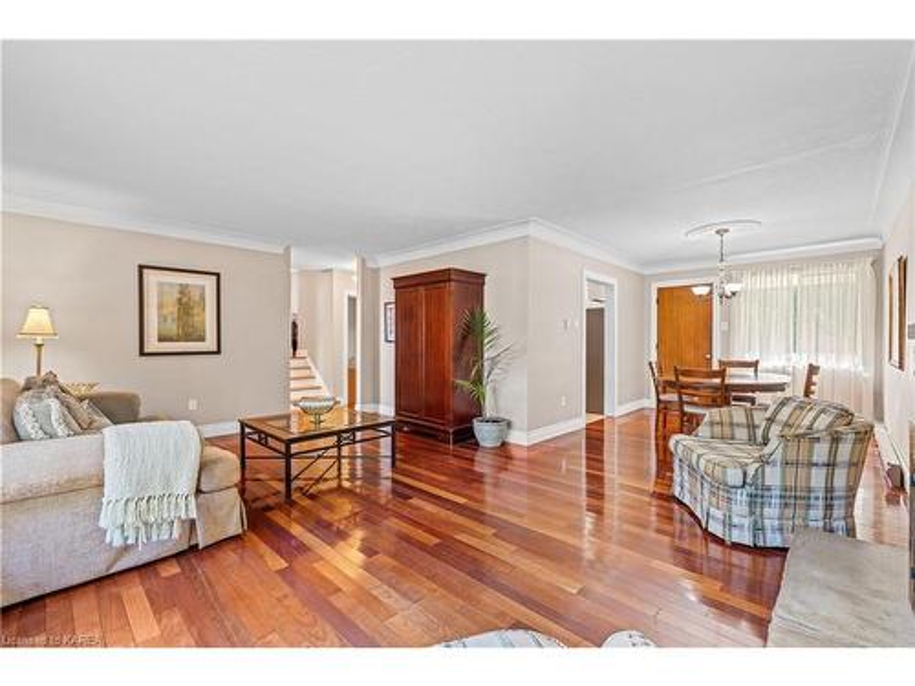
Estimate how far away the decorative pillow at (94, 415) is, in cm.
286.9
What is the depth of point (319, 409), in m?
3.24
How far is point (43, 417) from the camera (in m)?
1.98
